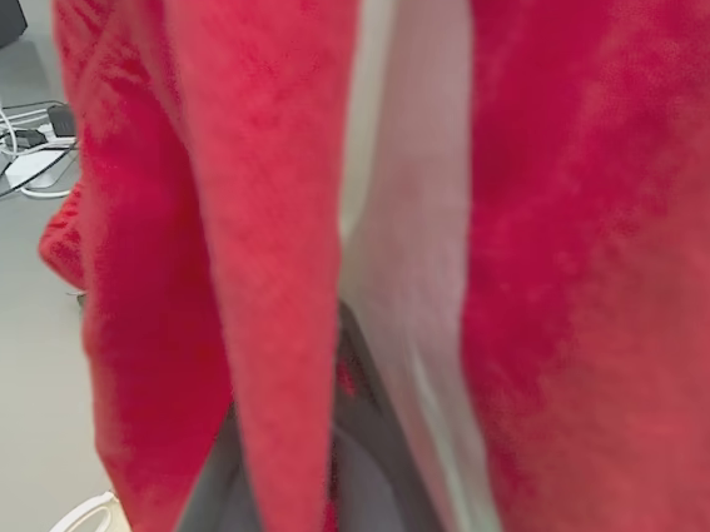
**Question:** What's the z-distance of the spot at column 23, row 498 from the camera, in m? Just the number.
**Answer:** 0.627

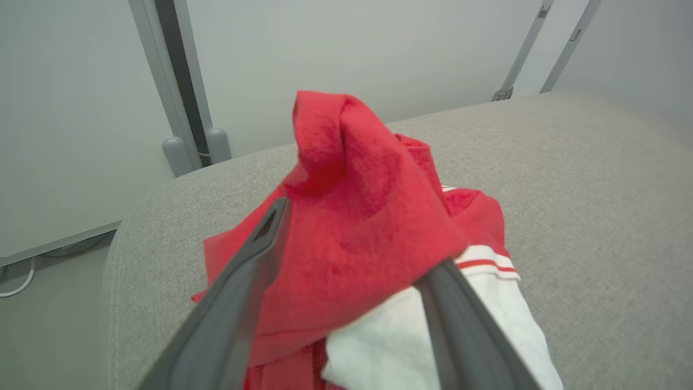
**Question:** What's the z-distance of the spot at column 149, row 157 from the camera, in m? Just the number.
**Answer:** 0.497

